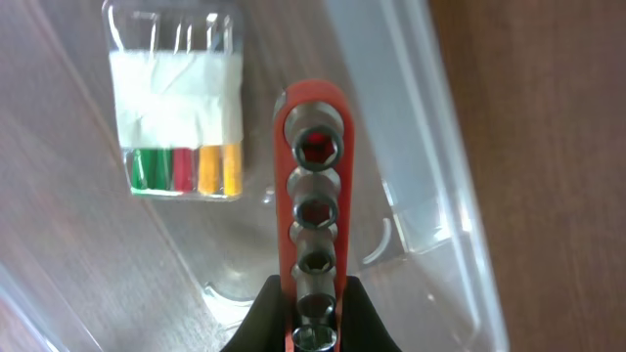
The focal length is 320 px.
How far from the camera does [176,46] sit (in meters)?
0.197

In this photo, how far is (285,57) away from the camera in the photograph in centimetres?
20.3

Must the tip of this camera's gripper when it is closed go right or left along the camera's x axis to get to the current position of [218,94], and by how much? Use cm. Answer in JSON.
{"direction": "left", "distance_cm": 4.9}

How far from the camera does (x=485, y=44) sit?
0.686ft

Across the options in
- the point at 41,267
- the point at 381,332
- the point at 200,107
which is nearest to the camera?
the point at 381,332

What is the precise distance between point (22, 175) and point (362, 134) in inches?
9.11

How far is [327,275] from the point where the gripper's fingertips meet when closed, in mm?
26

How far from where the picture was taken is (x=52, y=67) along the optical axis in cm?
19.6

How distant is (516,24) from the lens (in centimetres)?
20.7

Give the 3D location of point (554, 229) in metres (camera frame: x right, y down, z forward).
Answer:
(0.192, 0.043, 0.247)

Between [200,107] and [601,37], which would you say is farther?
[601,37]

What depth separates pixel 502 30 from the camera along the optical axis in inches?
8.16

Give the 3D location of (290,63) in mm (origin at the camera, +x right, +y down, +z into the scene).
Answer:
(-13, -72, 204)

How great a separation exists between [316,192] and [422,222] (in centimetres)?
19.4

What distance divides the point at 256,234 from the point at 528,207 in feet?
0.681

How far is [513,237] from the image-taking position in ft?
0.810

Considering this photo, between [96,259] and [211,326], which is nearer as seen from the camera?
[96,259]

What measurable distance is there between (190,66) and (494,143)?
20.7 centimetres

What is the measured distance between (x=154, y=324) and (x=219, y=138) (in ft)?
0.557

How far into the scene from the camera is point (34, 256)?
0.227 meters

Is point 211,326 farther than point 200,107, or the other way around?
point 211,326

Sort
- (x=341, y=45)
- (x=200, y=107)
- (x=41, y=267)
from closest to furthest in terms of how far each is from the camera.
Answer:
1. (x=200, y=107)
2. (x=341, y=45)
3. (x=41, y=267)

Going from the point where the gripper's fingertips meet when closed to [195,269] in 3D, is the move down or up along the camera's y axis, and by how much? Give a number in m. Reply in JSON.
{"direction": "down", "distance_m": 0.036}

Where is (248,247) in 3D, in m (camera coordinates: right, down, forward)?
(-0.045, 0.054, 0.235)

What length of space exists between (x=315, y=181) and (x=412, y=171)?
0.177 metres

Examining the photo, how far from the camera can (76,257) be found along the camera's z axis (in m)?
0.229

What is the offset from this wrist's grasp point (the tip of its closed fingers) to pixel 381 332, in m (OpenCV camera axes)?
(0.014, -0.004, -0.034)
